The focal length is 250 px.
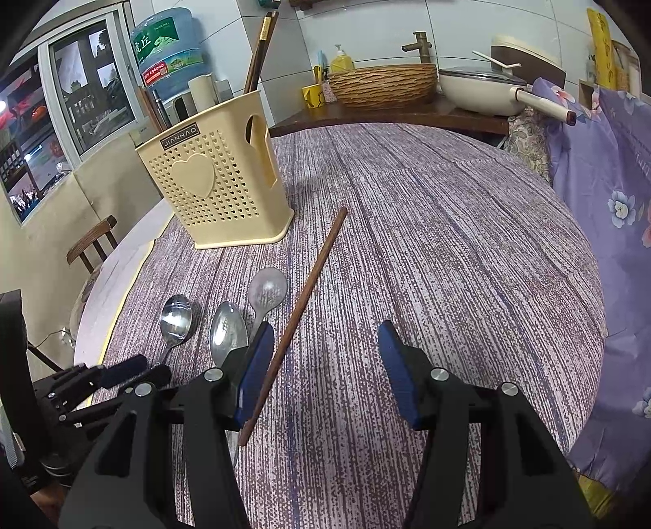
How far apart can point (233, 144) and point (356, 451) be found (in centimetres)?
24.2

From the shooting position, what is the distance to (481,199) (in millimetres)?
245

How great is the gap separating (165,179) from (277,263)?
157 mm

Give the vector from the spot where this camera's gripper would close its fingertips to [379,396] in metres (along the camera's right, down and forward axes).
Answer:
(0.031, 0.044, 0.004)

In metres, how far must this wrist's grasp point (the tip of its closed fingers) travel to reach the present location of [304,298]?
0.073

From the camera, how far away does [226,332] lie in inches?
6.69

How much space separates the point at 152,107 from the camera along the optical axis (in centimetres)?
21.0

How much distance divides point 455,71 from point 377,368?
31.21 inches

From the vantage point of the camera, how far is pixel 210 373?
72mm

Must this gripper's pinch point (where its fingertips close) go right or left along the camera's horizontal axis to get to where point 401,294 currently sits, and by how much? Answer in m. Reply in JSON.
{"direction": "right", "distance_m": 0.056}

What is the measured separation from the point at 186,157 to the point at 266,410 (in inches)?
8.96

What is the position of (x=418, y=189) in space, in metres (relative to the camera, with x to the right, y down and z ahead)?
(0.113, -0.091, 0.285)

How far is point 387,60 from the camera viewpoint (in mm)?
795

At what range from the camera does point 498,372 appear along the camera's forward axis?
0.393 feet

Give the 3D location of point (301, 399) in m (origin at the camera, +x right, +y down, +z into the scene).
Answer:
(-0.016, 0.087, 0.142)

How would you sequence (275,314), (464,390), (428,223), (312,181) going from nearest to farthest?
(464,390) < (275,314) < (428,223) < (312,181)

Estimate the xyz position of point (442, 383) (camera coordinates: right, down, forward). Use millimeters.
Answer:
(37, 38, 67)

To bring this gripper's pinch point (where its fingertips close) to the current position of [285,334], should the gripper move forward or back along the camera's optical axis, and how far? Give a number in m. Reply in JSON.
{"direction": "forward", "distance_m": 0.049}

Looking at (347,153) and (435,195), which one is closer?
(435,195)

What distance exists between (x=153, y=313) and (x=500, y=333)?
1.078ft

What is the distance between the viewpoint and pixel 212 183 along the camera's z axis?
220mm

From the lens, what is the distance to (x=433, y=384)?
0.221 feet

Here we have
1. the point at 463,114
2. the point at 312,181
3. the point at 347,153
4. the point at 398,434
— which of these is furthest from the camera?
the point at 463,114

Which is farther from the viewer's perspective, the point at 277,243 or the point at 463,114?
the point at 463,114

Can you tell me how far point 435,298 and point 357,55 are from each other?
114.9 cm

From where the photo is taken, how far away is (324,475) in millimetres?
103

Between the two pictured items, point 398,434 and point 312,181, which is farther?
point 312,181
